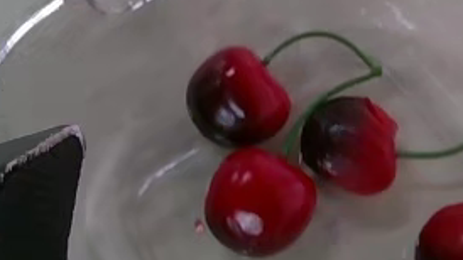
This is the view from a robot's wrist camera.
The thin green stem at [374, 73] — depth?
about 226mm
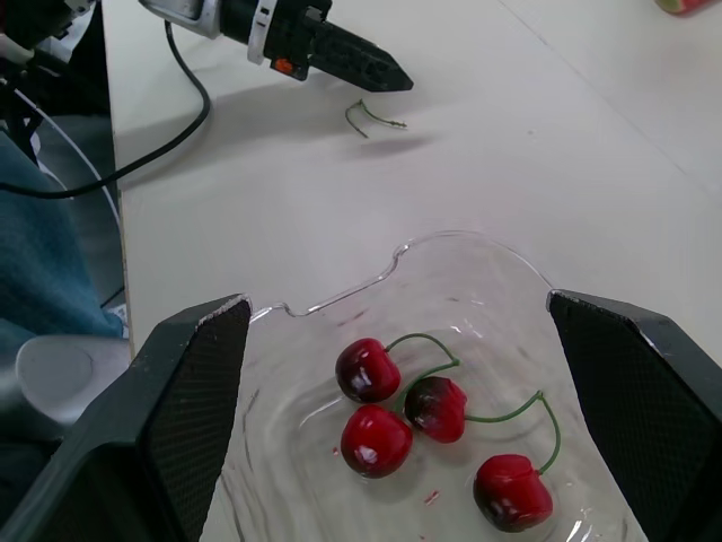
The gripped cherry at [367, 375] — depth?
about 222mm
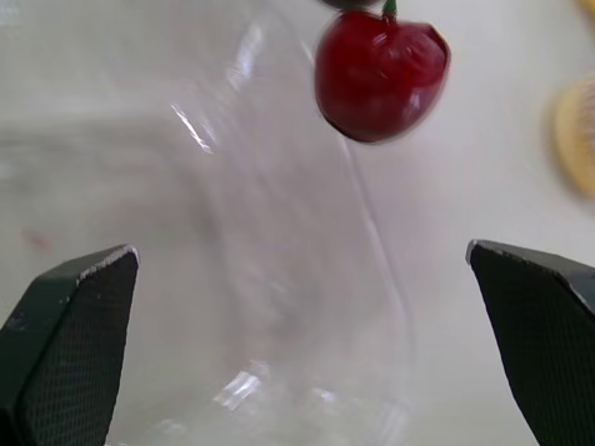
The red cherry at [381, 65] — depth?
about 98mm
